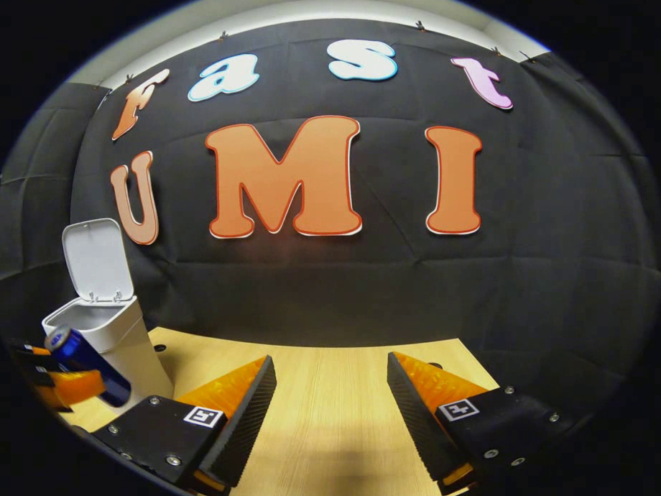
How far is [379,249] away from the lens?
515 millimetres

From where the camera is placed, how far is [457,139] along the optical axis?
441mm

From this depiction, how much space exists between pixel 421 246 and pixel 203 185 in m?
0.556

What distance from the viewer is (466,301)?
548 millimetres

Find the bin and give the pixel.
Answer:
[110, 338]

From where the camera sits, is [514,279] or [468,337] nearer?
[514,279]

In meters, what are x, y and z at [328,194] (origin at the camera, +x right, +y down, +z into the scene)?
(-0.003, -0.131, 0.482)

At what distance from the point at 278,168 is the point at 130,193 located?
19.62 inches

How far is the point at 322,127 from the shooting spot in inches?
17.55

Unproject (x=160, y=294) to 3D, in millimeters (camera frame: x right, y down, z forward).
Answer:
(-537, 161, 567)

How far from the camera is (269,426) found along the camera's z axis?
306mm

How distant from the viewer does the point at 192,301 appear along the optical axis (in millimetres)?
576

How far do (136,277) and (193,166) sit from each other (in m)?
0.441

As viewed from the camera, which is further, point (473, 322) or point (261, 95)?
point (473, 322)

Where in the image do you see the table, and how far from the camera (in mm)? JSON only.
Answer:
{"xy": [328, 418], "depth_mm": 343}

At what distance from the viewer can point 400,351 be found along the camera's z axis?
0.580 meters

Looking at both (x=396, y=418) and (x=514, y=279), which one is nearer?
(x=396, y=418)

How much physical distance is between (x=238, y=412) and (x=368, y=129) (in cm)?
55.3

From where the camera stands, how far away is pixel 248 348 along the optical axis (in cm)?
59.4
